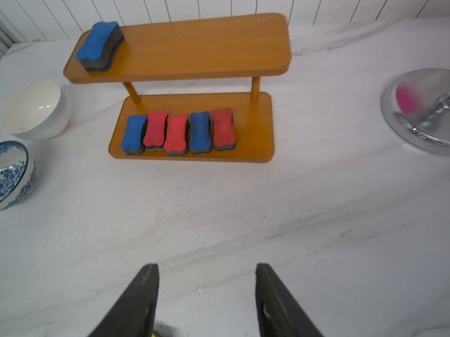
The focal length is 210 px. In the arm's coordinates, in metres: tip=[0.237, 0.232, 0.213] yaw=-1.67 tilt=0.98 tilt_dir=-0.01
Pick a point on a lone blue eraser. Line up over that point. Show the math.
Lone blue eraser: at (100, 44)
Spot straight below the gripper: (227, 279)
Gap right in the picture ~ -0.146 m
Gap up in the picture ~ 0.246 m
Picture right, in the arm's axes = (cos(yaw), sin(yaw)) = (cos(-1.67), sin(-1.67)) = (-0.099, -0.995)
Picture up, in the arm's axes = (-sin(yaw), cos(yaw)) = (0.995, -0.099)
Move = gap right * picture right + gap up * picture up = -0.146 * (-0.099, -0.995) + 0.246 * (0.995, -0.099) = (0.259, 0.121) m
Goal = tip + move = (0.237, 0.232) + (0.259, 0.121) = (0.496, 0.353) m
Distance to move = sqrt(0.259**2 + 0.121**2) = 0.286 m
Lined up before the move (within 0.02 m)? 0.286 >= 0.02, so no
